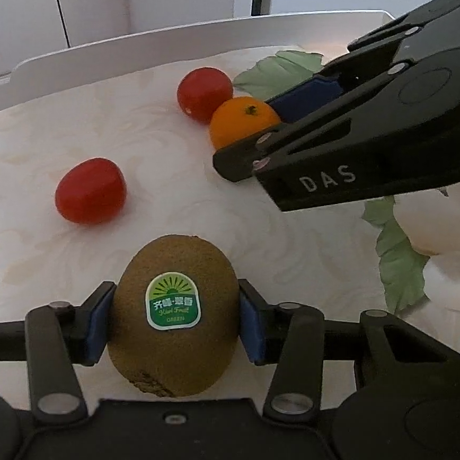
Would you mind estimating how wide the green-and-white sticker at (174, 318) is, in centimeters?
Measured across, the green-and-white sticker at (174, 318) comes to 1.8 centimeters.

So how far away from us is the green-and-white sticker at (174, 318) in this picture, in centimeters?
The range from the camera to the green-and-white sticker at (174, 318) is 12.3 centimeters.

